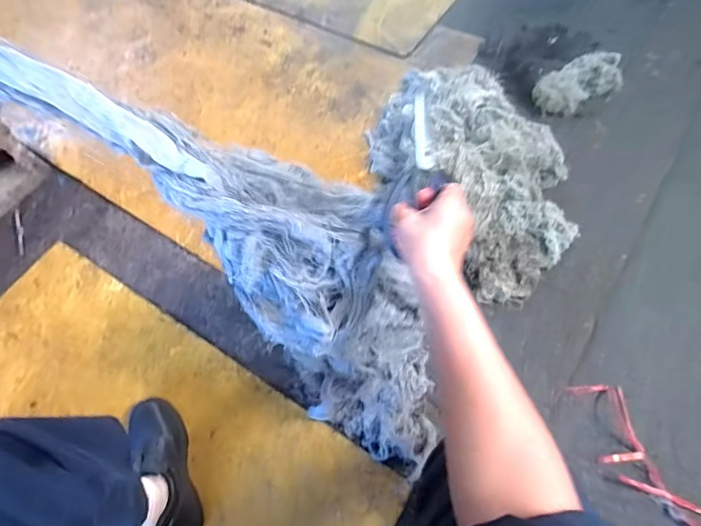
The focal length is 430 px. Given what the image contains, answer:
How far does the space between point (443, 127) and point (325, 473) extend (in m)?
0.782

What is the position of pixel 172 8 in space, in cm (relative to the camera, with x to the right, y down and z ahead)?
(-61.0, -87.1, 146.7)

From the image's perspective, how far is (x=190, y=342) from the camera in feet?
3.058

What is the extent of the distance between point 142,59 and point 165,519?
1.308 m

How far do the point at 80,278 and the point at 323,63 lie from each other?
2.969 ft

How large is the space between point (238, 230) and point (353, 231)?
0.434 ft

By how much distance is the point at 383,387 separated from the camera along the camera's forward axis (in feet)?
2.631

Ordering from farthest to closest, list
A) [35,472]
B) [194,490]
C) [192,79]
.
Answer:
1. [192,79]
2. [194,490]
3. [35,472]

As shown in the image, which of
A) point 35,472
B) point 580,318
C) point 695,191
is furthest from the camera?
point 695,191

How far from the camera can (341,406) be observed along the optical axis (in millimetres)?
841

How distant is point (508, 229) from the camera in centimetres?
93.5

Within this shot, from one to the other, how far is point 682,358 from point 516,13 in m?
1.086

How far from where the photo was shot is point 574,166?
3.726ft

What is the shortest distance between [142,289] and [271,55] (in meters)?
0.816

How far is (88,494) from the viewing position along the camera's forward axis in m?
0.496

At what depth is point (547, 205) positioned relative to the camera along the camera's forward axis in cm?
99.4

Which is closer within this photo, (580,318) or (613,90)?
(580,318)

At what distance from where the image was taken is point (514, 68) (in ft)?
3.970

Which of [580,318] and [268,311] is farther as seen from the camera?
[580,318]

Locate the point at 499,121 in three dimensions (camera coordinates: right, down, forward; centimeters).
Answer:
(34.6, -32.9, 100.0)

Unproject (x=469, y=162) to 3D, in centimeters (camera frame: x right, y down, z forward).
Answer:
(25.6, -21.8, 92.6)

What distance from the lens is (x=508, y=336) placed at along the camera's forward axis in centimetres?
89.8
